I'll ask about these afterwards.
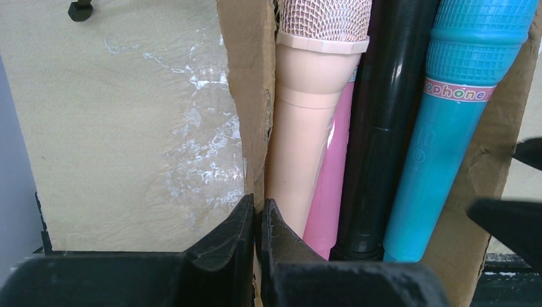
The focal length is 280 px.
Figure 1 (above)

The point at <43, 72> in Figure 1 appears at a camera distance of 270 millimeters.
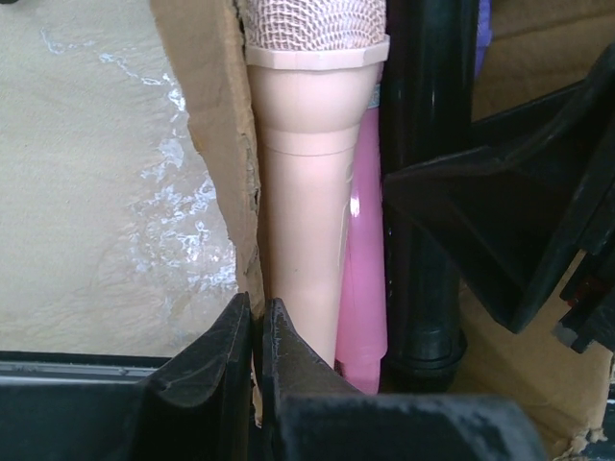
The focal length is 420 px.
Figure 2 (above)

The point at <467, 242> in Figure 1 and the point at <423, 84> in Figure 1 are 120 millimeters apart.
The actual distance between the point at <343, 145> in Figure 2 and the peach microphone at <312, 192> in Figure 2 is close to 18 millimeters.
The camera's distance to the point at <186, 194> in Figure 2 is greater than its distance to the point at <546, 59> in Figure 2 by 98 millimeters.
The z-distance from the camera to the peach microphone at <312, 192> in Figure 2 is 140 millimeters.
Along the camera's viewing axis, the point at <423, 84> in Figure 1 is 173 millimeters out.
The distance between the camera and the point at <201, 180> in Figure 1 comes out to 304 millimeters.
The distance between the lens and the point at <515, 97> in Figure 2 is 204 millimeters.
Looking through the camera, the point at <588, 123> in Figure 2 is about 101 millimeters away.
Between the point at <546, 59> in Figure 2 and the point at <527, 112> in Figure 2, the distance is 50 millimeters.
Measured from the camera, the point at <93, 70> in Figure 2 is 263 millimeters away.
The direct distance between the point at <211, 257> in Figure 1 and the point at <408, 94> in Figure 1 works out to 156 millimeters.
